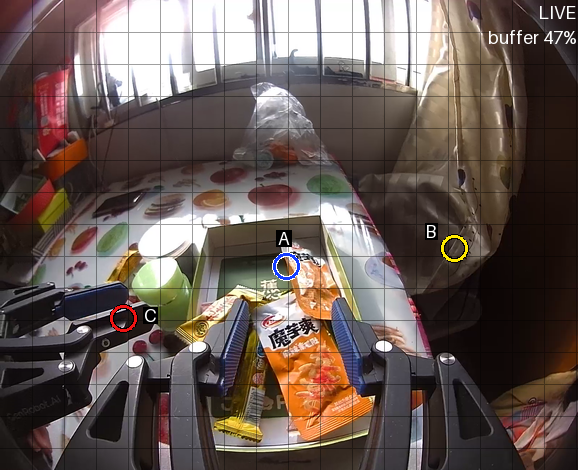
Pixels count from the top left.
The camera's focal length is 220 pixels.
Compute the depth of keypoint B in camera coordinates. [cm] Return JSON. {"result_cm": 42.2}
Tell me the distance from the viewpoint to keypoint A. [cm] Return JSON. {"result_cm": 26.1}
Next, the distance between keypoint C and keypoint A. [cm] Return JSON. {"result_cm": 19.1}
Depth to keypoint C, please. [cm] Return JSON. {"result_cm": 9.2}
